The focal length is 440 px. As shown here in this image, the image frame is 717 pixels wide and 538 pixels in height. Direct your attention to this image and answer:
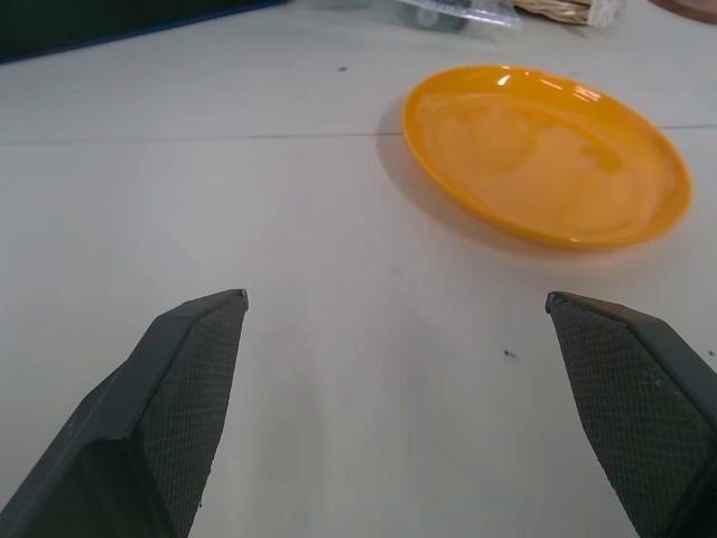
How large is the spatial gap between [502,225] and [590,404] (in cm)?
17.4

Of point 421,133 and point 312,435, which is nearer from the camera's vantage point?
point 312,435

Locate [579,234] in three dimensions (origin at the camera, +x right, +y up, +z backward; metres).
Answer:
(0.130, 0.021, -0.259)

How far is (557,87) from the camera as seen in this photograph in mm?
358

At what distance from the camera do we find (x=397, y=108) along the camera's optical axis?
1.142ft

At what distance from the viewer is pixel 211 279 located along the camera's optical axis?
0.227 meters

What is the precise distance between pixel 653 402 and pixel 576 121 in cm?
33.8

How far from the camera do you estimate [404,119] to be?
0.967ft

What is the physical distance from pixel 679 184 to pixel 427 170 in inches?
6.96

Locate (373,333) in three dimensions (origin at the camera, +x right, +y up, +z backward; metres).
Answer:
(0.007, -0.030, -0.213)

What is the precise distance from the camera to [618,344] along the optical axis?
76 millimetres

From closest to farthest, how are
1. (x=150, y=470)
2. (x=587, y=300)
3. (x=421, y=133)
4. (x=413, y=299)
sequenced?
(x=150, y=470)
(x=587, y=300)
(x=413, y=299)
(x=421, y=133)

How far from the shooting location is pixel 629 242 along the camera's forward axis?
0.833 ft

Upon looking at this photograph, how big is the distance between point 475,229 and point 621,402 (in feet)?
0.677

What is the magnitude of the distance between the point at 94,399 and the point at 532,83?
38.8 centimetres

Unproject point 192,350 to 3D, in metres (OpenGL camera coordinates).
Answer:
(-0.028, -0.013, -0.073)

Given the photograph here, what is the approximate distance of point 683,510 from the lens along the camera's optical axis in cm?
6.2

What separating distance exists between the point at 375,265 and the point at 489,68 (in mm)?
217

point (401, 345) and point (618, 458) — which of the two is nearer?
point (618, 458)

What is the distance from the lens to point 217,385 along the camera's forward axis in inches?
3.26

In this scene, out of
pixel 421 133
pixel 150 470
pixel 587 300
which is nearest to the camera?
pixel 150 470

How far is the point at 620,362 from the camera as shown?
76 millimetres

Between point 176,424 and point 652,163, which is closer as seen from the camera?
point 176,424
